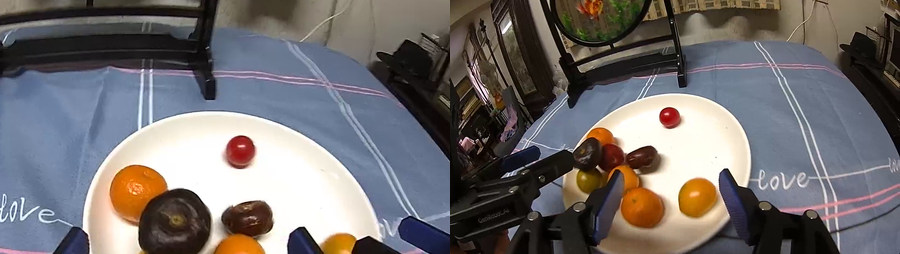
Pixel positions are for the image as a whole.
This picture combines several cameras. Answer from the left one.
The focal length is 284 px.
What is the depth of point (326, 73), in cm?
48.3
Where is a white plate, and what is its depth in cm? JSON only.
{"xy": [141, 146], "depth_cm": 26.2}
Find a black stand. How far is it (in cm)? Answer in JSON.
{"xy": [95, 45], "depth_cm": 37.9}
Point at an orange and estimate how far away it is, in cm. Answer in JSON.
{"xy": [136, 192], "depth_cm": 20.5}
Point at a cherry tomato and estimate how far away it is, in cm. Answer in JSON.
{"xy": [240, 151], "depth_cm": 27.3}
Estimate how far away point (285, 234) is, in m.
0.23
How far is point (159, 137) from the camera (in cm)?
27.5
